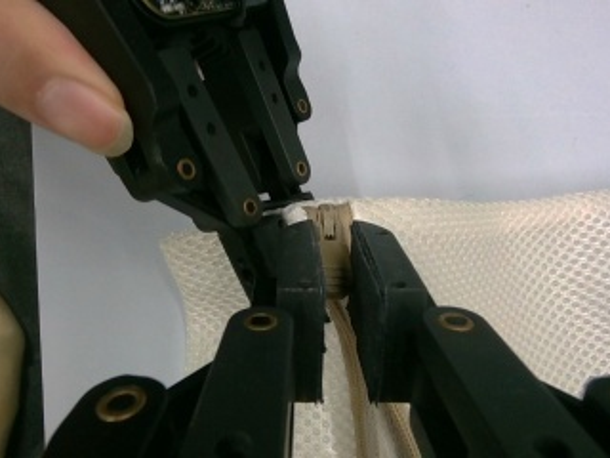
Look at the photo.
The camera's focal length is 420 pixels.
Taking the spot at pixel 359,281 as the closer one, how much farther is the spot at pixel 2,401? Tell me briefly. Close to 122 millimeters.
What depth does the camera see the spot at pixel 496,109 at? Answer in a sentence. The depth is 212 millimeters.
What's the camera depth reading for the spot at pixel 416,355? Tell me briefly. 74 millimeters or so.
